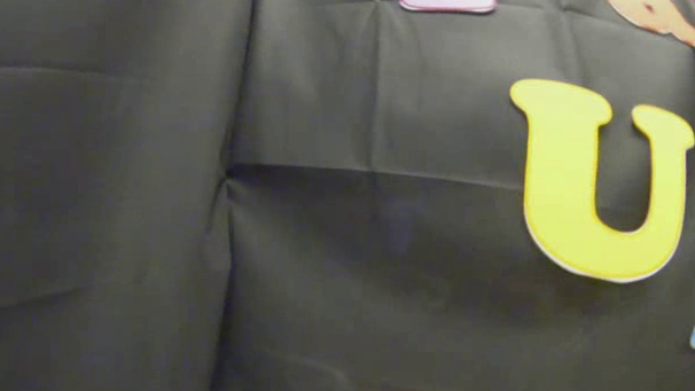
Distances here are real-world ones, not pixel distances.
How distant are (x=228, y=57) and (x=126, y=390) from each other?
0.762m

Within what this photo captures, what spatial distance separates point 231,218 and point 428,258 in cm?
38.9

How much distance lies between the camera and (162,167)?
555mm

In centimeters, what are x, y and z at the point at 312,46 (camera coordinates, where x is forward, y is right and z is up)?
(67.5, -5.1, 34.0)

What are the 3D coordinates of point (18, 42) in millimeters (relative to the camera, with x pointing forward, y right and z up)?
(322, -431, 288)

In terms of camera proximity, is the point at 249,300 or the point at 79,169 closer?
the point at 79,169

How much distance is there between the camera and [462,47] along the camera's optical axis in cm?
59.1

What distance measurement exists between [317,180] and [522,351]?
488 millimetres

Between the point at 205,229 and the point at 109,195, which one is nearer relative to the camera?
the point at 109,195

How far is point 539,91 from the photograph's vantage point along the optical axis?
0.537 meters

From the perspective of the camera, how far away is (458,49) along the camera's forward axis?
59.4 centimetres

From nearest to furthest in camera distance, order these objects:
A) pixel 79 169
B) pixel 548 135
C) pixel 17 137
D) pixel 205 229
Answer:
pixel 17 137, pixel 79 169, pixel 548 135, pixel 205 229

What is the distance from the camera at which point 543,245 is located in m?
0.520

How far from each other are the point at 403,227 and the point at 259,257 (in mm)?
280

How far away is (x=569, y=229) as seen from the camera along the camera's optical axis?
0.509 m

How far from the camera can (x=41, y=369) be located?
0.343 meters

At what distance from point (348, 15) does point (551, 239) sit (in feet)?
1.904

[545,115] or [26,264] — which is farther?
[545,115]

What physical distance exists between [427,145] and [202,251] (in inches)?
17.99

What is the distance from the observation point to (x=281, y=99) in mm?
686

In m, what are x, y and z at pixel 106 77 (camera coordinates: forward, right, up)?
(0.457, -0.355, 0.232)

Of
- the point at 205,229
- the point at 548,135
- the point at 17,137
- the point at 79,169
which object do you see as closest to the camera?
the point at 17,137

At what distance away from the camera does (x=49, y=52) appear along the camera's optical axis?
1.209 feet
